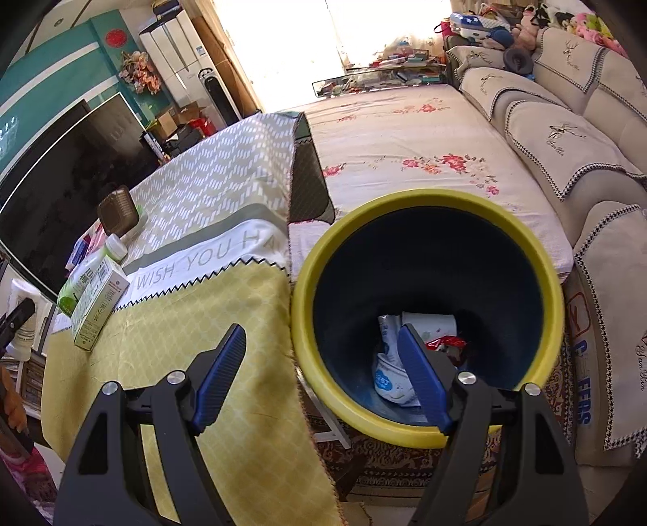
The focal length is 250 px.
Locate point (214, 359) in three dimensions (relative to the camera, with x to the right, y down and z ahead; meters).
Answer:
(-0.041, 0.036, 0.084)

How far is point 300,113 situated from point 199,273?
13.63 inches

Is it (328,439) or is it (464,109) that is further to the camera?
(464,109)

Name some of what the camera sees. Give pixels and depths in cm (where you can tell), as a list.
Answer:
- yellow-rimmed dark bin [299,323]: 19.3 cm
- white cup [432,323]: 33.9 cm
- green bottle [81,278]
- flowered low table [404,141]: 114.0 cm
- green-white box [101,307]

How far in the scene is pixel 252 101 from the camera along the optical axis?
2.231 m

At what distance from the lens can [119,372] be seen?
16.6cm

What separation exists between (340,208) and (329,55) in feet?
6.881

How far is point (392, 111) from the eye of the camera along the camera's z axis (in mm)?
1422

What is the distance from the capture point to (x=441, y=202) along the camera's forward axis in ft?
0.750

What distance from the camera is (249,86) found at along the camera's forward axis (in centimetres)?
213.4

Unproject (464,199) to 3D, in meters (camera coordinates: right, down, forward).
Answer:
(0.143, -0.065, 0.213)

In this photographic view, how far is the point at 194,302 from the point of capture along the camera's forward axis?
0.184 m

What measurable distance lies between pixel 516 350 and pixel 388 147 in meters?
1.208

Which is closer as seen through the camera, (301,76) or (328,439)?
(328,439)

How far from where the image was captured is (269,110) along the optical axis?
2.387m

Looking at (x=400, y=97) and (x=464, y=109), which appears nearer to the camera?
(x=464, y=109)

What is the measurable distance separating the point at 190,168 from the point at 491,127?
1.530m

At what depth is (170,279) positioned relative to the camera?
0.703 feet
